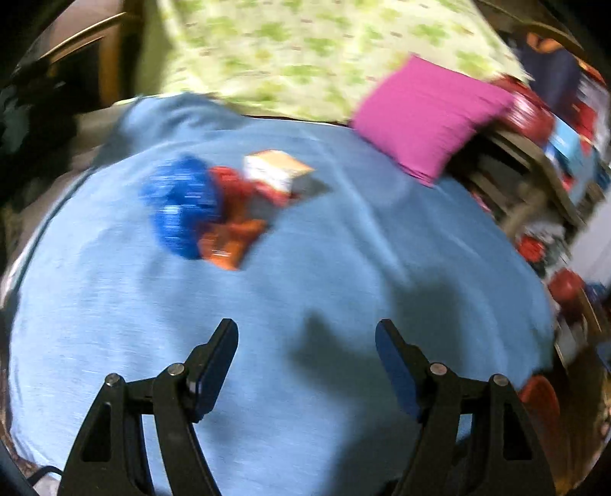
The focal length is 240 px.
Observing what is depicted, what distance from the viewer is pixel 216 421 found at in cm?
13.3

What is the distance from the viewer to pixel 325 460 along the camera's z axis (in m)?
0.12

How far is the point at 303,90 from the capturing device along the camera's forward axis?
0.68 m

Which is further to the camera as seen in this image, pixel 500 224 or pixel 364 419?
pixel 500 224

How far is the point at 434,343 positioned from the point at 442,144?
0.44 m

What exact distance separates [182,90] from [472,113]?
95.6 centimetres

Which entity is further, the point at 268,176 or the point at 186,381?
the point at 268,176

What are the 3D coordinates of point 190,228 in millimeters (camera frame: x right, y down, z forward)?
(-105, -31, 197)

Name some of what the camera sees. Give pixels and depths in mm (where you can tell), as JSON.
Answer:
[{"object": "magenta pillow", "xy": [424, 118], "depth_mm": 418}, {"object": "light blue sheet", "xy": [305, 267], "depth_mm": 239}, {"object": "crumpled blue wrapper", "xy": [179, 206], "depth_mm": 186}, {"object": "green-patterned cloth", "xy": [305, 50]}]

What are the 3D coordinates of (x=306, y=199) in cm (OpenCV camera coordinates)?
(0.2, -8.6, 31.4)

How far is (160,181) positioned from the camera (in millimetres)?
177

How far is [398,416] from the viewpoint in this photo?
149 millimetres

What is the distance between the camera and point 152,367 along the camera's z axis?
0.475ft

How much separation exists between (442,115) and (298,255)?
0.47 metres

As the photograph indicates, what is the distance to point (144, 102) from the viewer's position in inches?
15.62

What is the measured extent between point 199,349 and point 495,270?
0.45 meters

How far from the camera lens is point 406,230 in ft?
1.04

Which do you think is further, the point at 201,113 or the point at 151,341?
the point at 201,113
